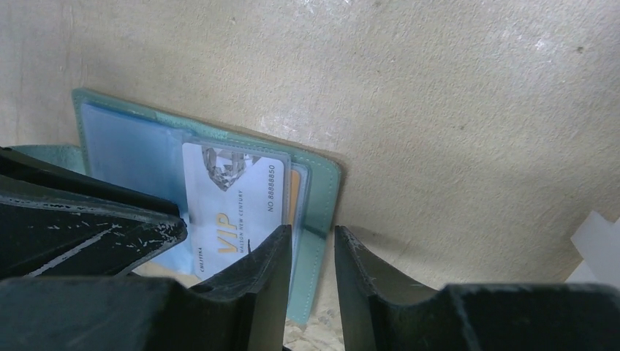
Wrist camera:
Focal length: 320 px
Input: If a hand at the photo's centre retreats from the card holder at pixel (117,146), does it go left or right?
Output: Right
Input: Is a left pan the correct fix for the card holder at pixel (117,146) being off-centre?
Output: Yes
